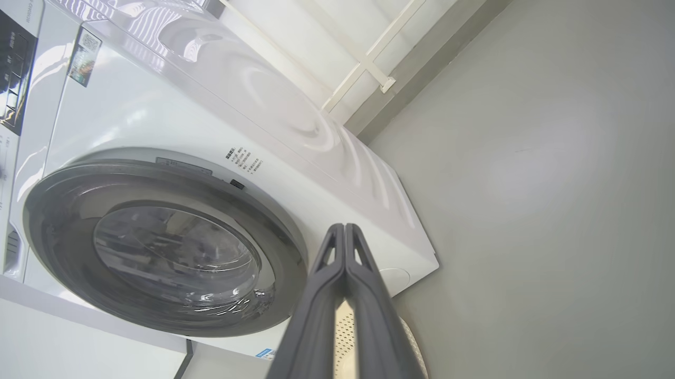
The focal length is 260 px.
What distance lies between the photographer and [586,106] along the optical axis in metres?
0.512

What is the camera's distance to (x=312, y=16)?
107.5cm

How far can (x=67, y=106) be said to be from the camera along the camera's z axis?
32.4cm

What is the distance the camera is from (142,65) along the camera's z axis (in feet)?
1.004

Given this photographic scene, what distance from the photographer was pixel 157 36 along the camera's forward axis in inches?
14.52

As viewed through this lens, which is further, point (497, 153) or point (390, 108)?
point (390, 108)

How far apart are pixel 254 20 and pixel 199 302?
114.5 centimetres

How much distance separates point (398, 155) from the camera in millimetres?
998

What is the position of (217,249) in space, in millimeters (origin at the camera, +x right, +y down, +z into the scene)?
(-232, 76, 509)

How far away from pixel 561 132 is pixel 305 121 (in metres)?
0.551

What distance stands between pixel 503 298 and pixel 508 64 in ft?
2.334

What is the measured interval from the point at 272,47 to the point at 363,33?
41.1 cm

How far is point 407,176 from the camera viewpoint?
880 mm

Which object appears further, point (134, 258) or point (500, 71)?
point (500, 71)

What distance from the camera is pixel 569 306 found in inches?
14.96

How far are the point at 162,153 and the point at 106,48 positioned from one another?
0.440ft

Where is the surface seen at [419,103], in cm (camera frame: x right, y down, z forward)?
(35.5, -45.1, 107.9)

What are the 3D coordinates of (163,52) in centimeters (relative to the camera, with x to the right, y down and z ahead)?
(-23.8, -21.9, 35.1)

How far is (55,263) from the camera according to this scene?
44.9 cm

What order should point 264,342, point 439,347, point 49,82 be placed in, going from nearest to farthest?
1. point 49,82
2. point 439,347
3. point 264,342

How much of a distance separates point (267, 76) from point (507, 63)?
28.35 inches

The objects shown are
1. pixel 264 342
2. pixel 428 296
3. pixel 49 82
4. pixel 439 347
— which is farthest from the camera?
pixel 264 342

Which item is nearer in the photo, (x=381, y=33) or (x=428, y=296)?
(x=428, y=296)
